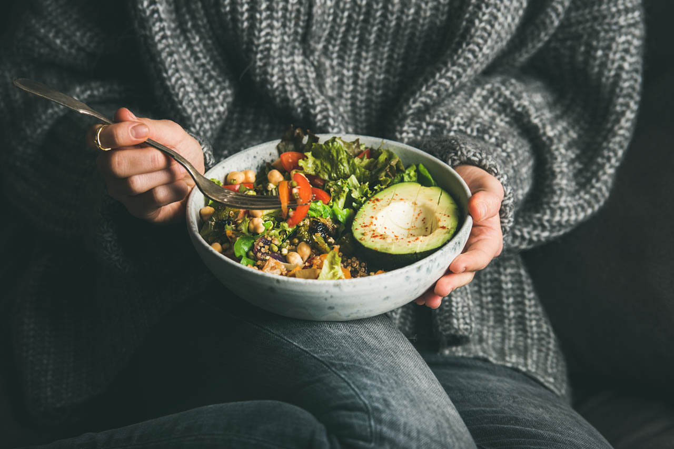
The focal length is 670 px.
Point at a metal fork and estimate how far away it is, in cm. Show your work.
Pixel: (192, 171)
Edge pixels: (18, 78), (305, 203)
Size in the image = sqrt((305 - 18)^2 + (203 - 78)^2) = 313 px
Actual size: about 20.7 cm
Distance = focal length * actual size / size in the image = 670 * 20.7 / 313 = 44.3 cm
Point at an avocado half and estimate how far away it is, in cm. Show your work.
Pixel: (404, 225)
Edge pixels: (356, 242), (455, 204)
Size in the image = sqrt((455 - 356)^2 + (242 - 204)^2) = 106 px
Actual size: about 6.9 cm
Distance = focal length * actual size / size in the image = 670 * 6.9 / 106 = 43.6 cm
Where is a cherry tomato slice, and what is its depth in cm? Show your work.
Pixel: (303, 198)
Edge pixels: (296, 223), (304, 175)
Size in the image = sqrt((304 - 296)^2 + (223 - 175)^2) = 49 px
Actual size: about 3.4 cm
Distance = focal length * actual size / size in the image = 670 * 3.4 / 49 = 46.5 cm
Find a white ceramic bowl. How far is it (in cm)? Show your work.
Pixel: (338, 290)
Edge pixels: (202, 259), (464, 243)
Size in the image = sqrt((464 - 202)^2 + (259 - 243)^2) = 262 px
Actual size: about 15.8 cm
Distance = focal length * actual size / size in the image = 670 * 15.8 / 262 = 40.4 cm
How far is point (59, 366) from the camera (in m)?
0.57
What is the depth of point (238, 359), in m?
0.48
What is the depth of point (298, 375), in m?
0.45
